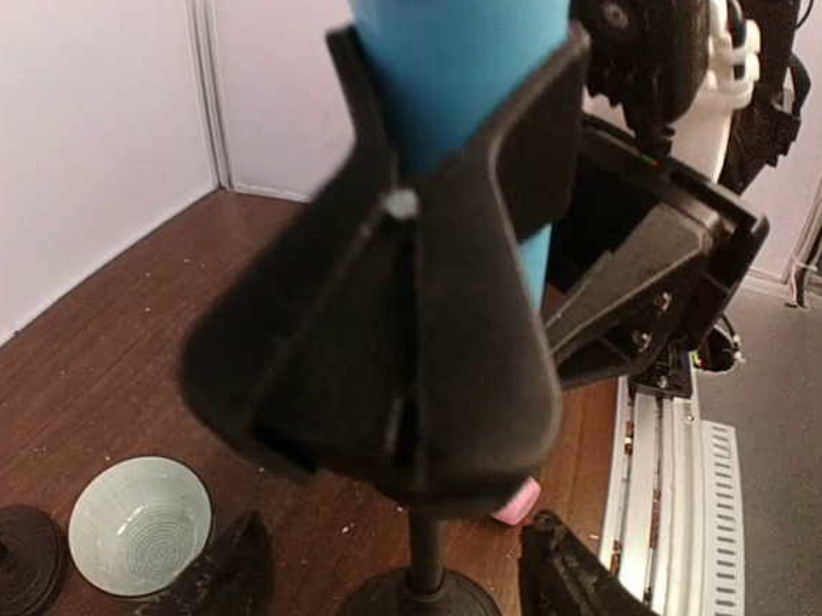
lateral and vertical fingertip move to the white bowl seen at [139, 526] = 190 mm left, 198 mm down.
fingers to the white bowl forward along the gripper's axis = 131 mm.
